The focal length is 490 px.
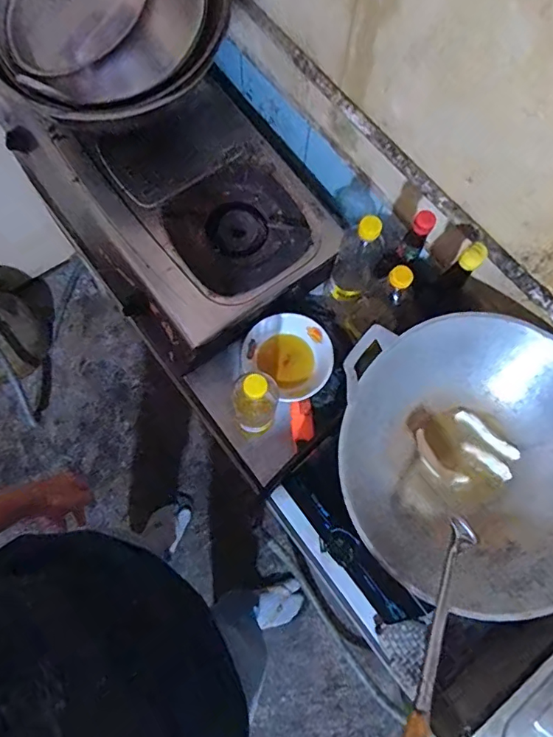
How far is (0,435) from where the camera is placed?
1.35 meters

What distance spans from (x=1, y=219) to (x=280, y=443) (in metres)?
0.99

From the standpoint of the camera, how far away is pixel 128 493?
137.0 cm

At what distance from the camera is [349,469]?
0.64 metres

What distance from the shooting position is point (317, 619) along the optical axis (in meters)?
1.30

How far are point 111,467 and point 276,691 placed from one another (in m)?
0.74

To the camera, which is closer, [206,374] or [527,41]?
[527,41]

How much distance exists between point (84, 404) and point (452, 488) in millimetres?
1076

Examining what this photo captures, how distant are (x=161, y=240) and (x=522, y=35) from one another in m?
0.56

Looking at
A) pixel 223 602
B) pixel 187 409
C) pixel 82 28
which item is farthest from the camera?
pixel 187 409

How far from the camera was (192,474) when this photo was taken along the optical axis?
4.560ft

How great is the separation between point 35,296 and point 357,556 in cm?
116.6

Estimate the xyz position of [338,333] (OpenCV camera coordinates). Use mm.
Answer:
(114, -64, 898)

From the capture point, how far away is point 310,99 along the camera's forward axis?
888mm

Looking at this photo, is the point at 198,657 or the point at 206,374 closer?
the point at 198,657

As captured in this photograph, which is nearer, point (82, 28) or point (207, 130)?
point (82, 28)

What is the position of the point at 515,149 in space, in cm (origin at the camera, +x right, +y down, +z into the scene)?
(29.5, -27.2, 60.9)

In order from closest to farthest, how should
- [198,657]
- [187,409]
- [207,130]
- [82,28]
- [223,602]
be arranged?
[198,657] < [82,28] < [207,130] < [223,602] < [187,409]

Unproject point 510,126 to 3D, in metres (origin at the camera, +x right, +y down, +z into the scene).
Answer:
(0.286, -0.296, 0.602)

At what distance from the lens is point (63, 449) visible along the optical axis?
138.6 centimetres

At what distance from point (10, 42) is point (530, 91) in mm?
802

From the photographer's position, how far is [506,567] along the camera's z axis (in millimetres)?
640

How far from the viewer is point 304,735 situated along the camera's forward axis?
4.113ft
